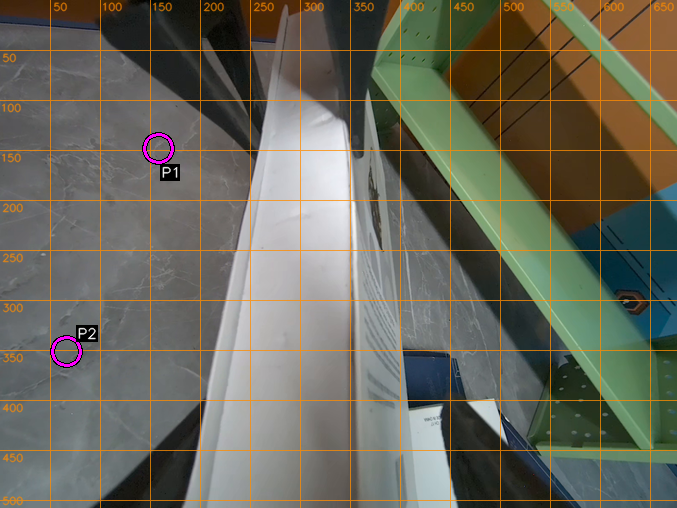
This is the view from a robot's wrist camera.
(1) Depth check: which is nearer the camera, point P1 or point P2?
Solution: Point P2
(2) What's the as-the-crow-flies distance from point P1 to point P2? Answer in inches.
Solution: Approximately 7.8 in
